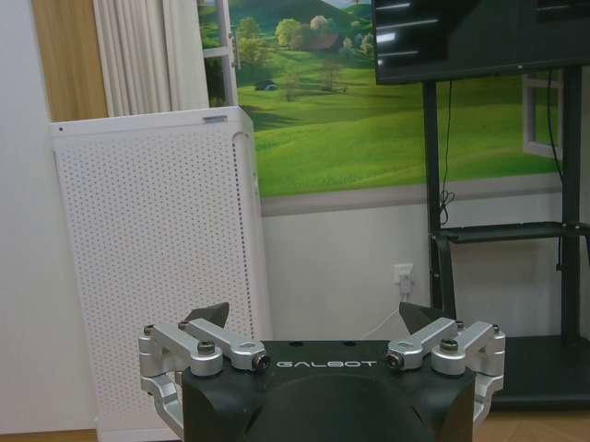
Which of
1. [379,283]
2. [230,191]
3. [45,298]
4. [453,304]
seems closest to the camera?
[230,191]

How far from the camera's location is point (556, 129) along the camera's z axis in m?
1.46

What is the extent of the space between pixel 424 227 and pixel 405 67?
66.5 cm

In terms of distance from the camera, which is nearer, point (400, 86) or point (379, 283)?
point (400, 86)

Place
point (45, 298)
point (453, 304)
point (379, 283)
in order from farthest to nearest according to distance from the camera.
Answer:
point (379, 283) > point (453, 304) > point (45, 298)

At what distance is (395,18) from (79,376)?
1601 millimetres

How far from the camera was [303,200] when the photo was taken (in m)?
1.57

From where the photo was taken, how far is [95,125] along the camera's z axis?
40.10 inches

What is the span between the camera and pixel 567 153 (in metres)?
1.37

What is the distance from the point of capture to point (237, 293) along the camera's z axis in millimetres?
1078

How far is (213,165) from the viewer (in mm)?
1026

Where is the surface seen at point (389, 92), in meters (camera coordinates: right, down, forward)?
(0.385, -0.549, 1.482)

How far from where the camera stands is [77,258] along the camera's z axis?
108.6cm

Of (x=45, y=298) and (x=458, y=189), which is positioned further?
(x=458, y=189)

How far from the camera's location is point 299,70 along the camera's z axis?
1.49m

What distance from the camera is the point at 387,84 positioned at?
1.27 metres

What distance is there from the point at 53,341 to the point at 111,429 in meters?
0.34

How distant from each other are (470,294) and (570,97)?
861 mm

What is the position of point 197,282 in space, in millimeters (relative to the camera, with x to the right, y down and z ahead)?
(-291, 167, 1075)

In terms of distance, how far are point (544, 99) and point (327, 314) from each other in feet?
4.18

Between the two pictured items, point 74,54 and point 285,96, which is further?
point 285,96

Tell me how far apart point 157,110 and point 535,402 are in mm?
1688

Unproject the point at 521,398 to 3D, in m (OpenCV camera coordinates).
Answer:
(0.757, 0.578, 1.204)
